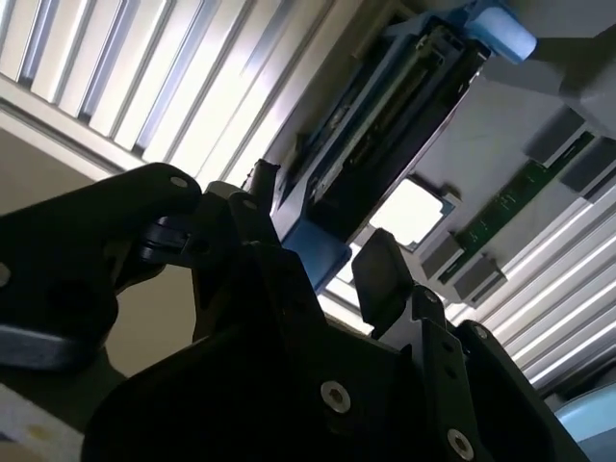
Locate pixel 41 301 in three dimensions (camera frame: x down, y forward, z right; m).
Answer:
(0.012, 0.061, -0.043)

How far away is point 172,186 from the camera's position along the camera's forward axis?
0.101 meters

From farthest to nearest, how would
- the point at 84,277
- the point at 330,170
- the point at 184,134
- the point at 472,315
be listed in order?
the point at 472,315
the point at 184,134
the point at 330,170
the point at 84,277

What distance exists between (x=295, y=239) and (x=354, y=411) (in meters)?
0.068

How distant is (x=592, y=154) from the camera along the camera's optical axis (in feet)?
0.800

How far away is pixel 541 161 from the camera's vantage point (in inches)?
9.78

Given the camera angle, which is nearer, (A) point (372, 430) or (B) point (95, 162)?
(A) point (372, 430)

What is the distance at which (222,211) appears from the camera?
0.371 feet

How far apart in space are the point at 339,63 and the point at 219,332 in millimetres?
212

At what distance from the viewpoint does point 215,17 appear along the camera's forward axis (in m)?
0.238

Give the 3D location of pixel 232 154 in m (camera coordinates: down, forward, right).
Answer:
(-0.055, 0.282, -0.055)

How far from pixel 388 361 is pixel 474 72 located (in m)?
0.078

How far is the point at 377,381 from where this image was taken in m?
0.080

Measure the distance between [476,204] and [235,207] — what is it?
0.726 ft

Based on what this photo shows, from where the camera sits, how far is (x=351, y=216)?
12.3cm

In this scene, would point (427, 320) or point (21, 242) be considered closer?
point (21, 242)

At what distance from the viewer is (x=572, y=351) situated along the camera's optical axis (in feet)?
1.170
